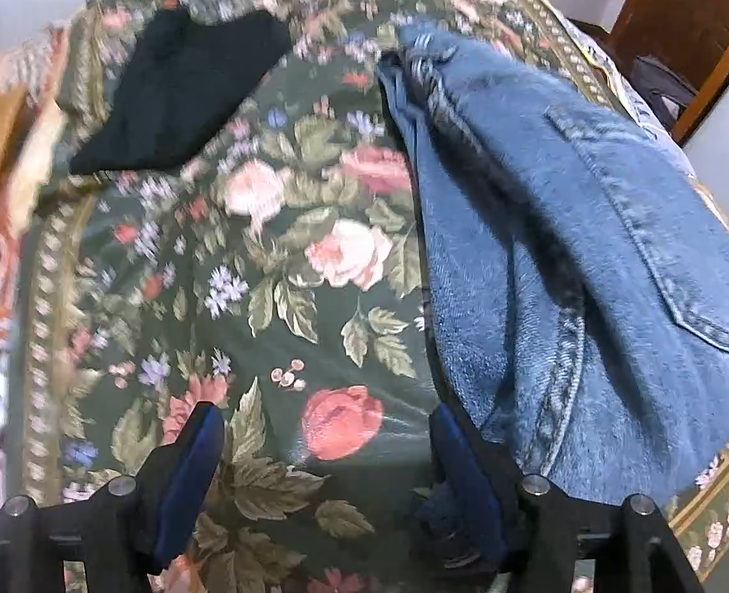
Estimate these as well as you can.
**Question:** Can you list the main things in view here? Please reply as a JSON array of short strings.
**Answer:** ["denim garment", "black cloth", "floral cover", "gripper fingers"]

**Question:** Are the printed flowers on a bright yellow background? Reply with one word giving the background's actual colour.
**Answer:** Green

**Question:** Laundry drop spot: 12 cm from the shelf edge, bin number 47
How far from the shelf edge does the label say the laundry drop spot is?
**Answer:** The label says the laundry drop spot is 12 cm from the shelf edge.

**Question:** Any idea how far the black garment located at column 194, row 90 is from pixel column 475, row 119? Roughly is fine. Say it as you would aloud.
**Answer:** Thirteen inches

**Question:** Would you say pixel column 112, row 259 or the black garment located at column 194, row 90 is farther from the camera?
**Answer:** The black garment located at column 194, row 90

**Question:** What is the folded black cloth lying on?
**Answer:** The folded black cloth is lying on a dark green cover with a floral pattern.

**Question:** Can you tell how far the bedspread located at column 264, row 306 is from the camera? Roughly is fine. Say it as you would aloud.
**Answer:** Six inches

